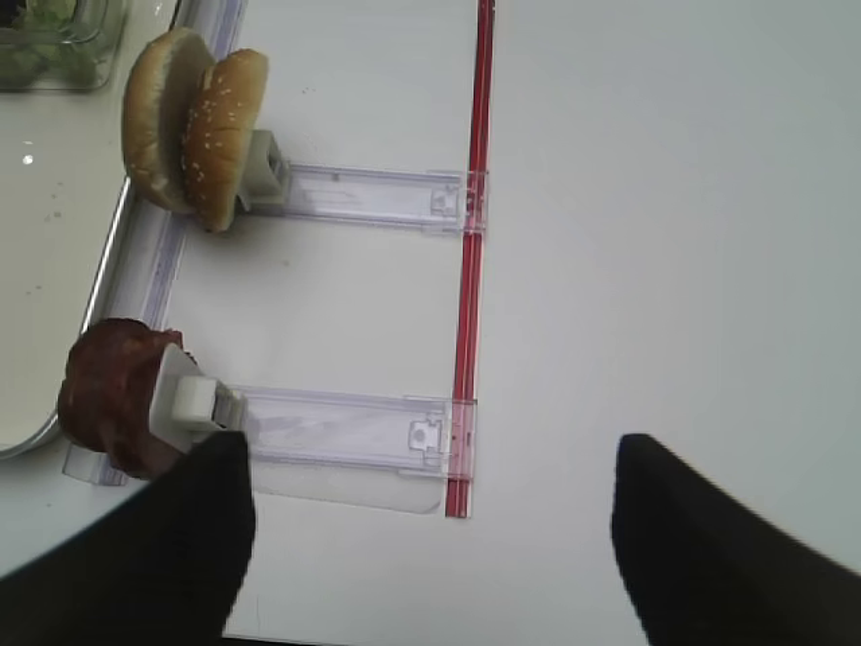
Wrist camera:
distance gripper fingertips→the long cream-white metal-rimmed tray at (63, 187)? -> 342 mm.
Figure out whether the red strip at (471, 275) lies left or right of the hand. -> Right.
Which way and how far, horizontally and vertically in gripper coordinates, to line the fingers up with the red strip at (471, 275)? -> 22 mm right, then 43 mm down.
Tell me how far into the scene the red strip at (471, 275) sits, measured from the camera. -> 357 mm.
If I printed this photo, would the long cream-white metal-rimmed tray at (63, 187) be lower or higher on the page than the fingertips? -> Higher.
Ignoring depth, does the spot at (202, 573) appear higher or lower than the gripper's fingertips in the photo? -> Lower.
